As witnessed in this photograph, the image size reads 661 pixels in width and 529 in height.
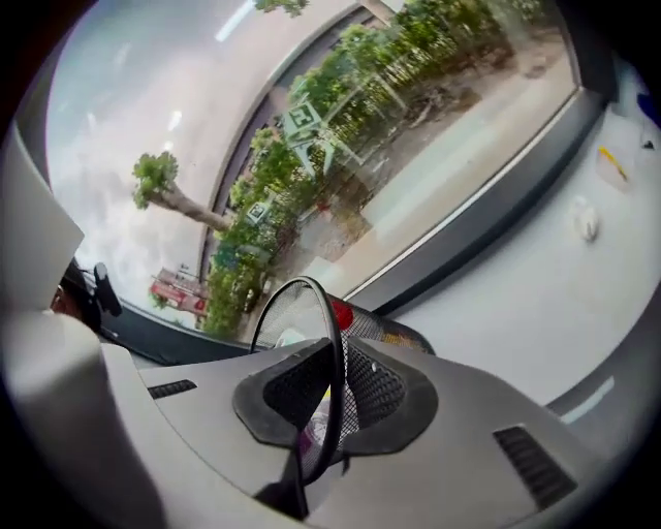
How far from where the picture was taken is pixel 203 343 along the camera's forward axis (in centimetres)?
50.7

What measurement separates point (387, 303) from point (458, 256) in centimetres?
16.1

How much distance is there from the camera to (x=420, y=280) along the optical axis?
10.47 inches

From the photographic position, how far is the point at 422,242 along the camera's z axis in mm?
290

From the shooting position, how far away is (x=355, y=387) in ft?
0.28

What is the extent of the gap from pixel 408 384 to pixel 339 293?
0.38m

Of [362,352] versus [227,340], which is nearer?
[362,352]

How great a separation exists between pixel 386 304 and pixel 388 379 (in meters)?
0.26

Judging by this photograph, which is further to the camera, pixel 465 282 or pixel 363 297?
pixel 363 297

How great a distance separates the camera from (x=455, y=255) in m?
0.23

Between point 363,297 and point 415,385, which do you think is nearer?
point 415,385

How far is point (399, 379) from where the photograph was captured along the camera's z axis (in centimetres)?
5.6

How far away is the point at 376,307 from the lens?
1.051 feet

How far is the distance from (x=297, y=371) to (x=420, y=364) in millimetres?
62

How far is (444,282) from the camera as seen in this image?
0.891 feet

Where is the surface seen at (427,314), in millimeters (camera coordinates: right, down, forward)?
(181, 100, 277)

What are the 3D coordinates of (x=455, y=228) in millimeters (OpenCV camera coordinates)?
(220, -65, 242)
